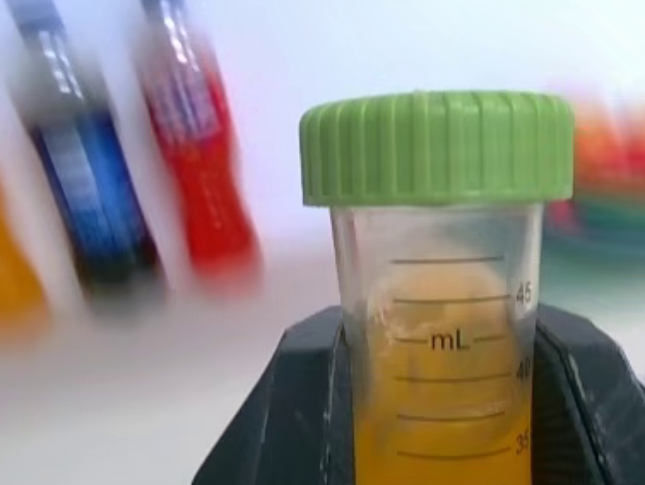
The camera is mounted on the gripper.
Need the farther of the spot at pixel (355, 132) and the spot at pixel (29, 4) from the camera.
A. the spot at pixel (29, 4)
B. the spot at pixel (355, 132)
A

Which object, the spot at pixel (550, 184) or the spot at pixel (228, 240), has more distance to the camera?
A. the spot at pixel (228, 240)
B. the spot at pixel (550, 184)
A

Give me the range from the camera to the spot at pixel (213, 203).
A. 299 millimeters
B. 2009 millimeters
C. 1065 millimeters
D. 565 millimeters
D

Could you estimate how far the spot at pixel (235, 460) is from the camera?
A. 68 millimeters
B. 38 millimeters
A

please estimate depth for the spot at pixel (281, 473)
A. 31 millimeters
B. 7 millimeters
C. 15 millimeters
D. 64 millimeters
D

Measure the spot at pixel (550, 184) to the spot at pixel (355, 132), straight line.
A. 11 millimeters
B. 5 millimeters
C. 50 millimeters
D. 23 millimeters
D

